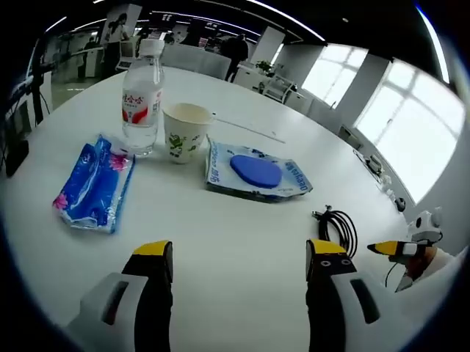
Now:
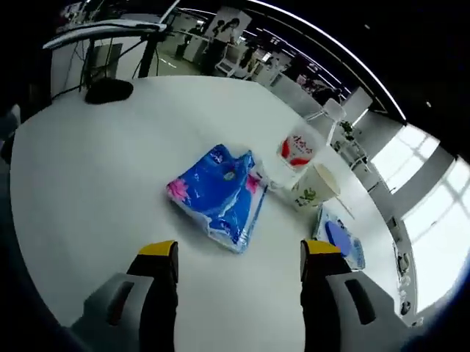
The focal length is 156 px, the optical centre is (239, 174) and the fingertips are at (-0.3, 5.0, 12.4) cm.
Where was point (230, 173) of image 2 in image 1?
[92, 163]
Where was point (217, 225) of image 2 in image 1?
[84, 214]
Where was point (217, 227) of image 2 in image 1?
[83, 216]
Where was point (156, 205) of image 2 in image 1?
[51, 223]
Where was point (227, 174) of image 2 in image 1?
[91, 166]
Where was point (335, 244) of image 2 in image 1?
[254, 179]
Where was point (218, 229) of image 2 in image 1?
[83, 217]
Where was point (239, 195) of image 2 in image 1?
[96, 179]
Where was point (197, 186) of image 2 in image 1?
[72, 191]
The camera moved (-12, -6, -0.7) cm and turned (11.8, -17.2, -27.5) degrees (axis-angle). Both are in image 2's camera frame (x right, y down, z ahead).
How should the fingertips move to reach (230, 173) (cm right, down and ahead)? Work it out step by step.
Same point in image 1: (92, 163)
Lens distortion: too large to triangulate
Depth ≈ 20.9 cm
Right of the camera = (x − centre x) × depth / focal length = (230 − 239) × 20.9 / 156 = -1.2 cm
Down from the camera = (y − centre y) × depth / focal length = (173 − 174) × 20.9 / 156 = -0.1 cm
Offset = (right, down, depth) − fingertips = (-1.2, -0.1, 20.9) − (-0.3, 5.0, 12.4) = (-0.9, -5.1, 8.5) cm
Would closing now pinch that exact spot? no
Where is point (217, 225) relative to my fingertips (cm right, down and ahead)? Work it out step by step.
Same point in image 1: (84, 214)
Lens distortion: too large to triangulate
Depth ≈ 15.3 cm
Right of the camera ≈ -2.3 cm
Down from the camera ≈ 5.2 cm
Offset = (right, down, depth) − fingertips = (-2.3, 5.2, 15.3) − (-0.3, 5.0, 12.4) = (-2.0, 0.2, 2.9) cm
Would closing now pinch that exact spot? no
